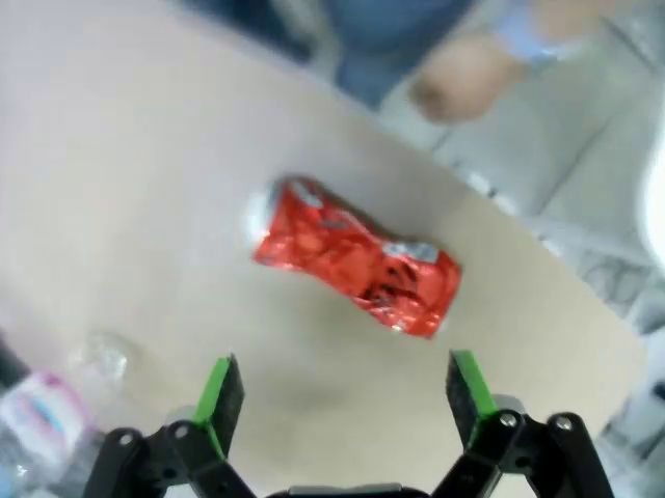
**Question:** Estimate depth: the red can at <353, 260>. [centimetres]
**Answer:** 21 cm

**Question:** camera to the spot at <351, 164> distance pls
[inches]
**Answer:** 9 in

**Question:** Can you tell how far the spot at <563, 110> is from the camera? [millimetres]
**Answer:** 1056 mm

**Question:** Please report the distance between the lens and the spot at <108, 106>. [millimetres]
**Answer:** 230 mm

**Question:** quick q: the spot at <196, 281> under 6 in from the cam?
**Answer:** no

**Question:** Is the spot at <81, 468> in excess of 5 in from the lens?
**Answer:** yes

